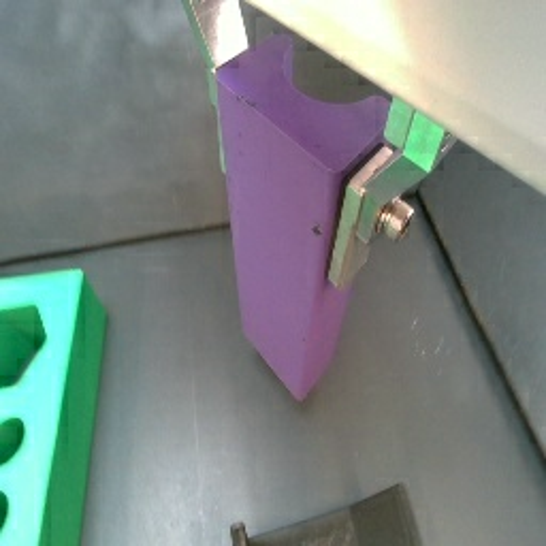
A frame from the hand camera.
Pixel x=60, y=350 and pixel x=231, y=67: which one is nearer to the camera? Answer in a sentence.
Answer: Of pixel x=60, y=350 and pixel x=231, y=67, nearest the camera position is pixel x=231, y=67.
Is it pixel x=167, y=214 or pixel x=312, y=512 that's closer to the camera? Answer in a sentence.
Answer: Comparing how far pixel x=167, y=214 and pixel x=312, y=512 are from the camera, the nearer is pixel x=312, y=512.
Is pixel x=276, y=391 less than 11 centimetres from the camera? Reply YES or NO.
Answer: NO.
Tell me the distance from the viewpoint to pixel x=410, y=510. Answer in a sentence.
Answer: The distance between the lens and pixel x=410, y=510 is 20.0 centimetres.
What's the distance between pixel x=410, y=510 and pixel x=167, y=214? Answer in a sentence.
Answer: The real-world distance between pixel x=410, y=510 and pixel x=167, y=214 is approximately 26.8 centimetres.
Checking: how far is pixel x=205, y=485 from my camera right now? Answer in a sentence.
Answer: Pixel x=205, y=485 is at a depth of 23.7 centimetres.
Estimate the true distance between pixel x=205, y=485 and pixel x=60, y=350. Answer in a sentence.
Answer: The actual distance between pixel x=205, y=485 and pixel x=60, y=350 is close to 12.3 centimetres.
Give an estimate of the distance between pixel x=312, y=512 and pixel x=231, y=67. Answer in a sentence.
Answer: The distance of pixel x=312, y=512 from pixel x=231, y=67 is about 21.5 centimetres.
